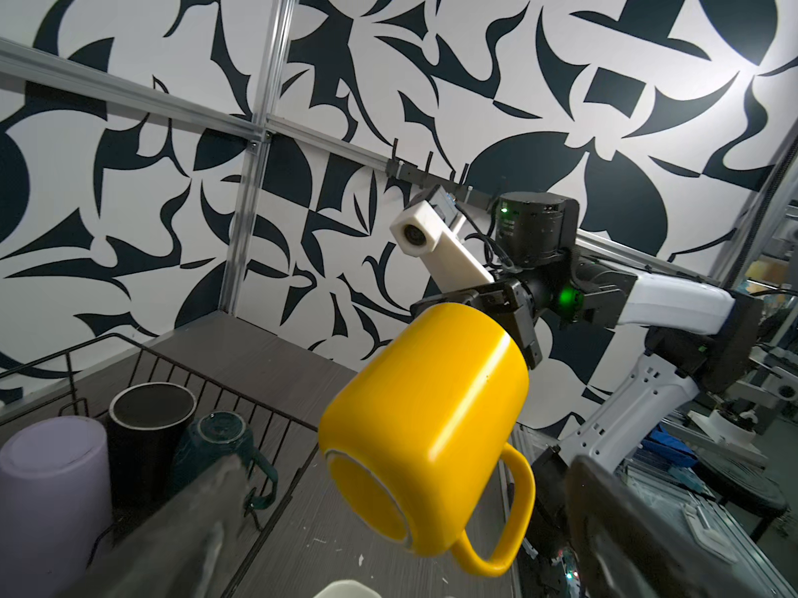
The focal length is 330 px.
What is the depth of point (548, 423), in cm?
82.2
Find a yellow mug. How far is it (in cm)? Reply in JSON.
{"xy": [417, 424], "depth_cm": 13.9}
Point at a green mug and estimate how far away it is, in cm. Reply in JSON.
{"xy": [217, 437], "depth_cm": 34.5}
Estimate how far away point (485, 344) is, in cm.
17.4
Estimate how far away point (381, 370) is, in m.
0.161
